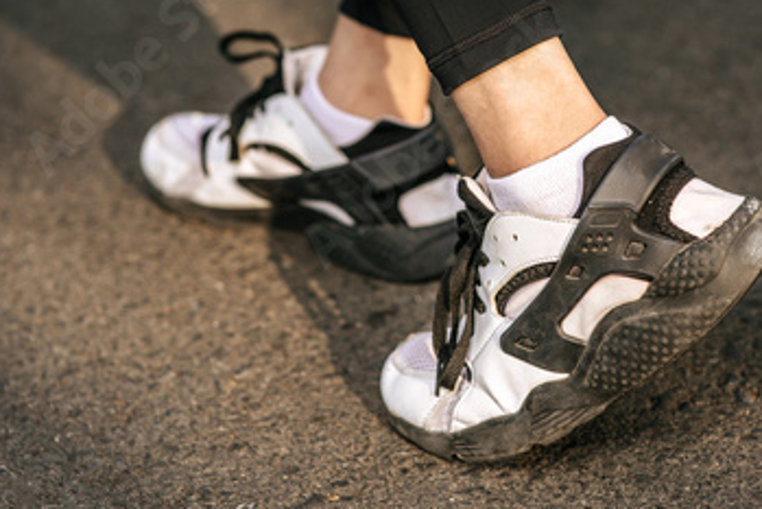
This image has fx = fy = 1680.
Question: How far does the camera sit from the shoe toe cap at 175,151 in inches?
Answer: 50.7

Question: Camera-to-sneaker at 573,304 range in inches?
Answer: 37.6

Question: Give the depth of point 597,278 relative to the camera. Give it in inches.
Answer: 37.3

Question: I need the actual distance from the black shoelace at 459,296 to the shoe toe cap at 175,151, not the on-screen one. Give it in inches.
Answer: 14.3

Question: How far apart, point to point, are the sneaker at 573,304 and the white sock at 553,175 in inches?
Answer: 2.9

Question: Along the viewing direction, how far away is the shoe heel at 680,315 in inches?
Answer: 36.7

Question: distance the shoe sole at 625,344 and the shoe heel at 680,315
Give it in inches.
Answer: 1.4

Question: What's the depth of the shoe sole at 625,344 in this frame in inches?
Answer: 37.1

